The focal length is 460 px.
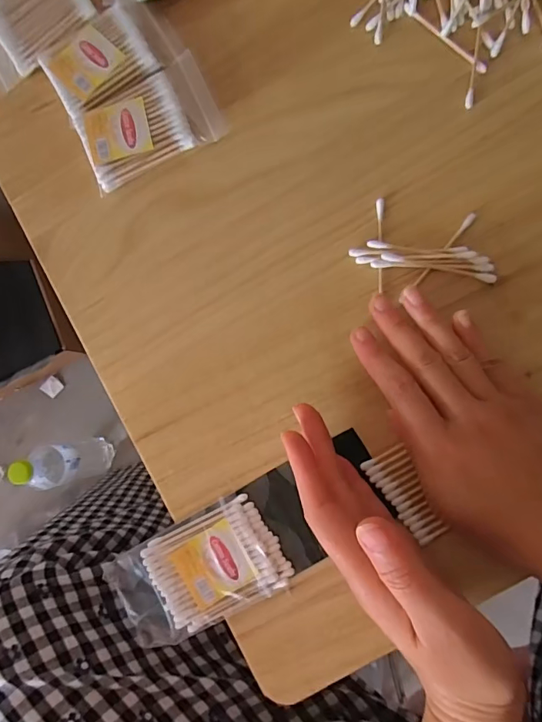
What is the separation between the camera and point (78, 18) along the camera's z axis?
0.328 meters

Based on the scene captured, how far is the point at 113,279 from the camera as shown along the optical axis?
322mm

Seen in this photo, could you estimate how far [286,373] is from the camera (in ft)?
0.990

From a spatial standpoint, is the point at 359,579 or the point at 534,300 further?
the point at 534,300

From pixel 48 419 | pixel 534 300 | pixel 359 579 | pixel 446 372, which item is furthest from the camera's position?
pixel 48 419

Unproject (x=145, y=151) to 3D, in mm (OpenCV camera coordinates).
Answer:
(-85, -141, 313)

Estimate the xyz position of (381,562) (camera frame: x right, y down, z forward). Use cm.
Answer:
(4.7, 8.7, 20.0)

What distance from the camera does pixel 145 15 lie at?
0.327 meters

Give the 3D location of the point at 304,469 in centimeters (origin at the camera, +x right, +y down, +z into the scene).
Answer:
(1.7, 5.7, 24.3)

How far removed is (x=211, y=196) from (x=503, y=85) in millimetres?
203

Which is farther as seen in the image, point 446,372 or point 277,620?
point 277,620

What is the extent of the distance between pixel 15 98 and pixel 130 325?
191mm

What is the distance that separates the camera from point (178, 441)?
309 millimetres

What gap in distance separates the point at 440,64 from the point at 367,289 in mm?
155

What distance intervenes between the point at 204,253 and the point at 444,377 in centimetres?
17.4

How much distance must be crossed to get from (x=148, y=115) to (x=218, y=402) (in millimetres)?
198

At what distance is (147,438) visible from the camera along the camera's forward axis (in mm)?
312

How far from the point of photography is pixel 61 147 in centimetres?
33.2

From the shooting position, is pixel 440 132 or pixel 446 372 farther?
pixel 440 132

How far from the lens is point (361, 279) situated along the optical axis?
0.299m

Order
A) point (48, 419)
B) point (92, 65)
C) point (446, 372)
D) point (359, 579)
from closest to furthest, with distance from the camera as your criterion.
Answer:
1. point (359, 579)
2. point (446, 372)
3. point (92, 65)
4. point (48, 419)

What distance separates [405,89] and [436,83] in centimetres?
2.0

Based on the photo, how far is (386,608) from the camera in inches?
8.29
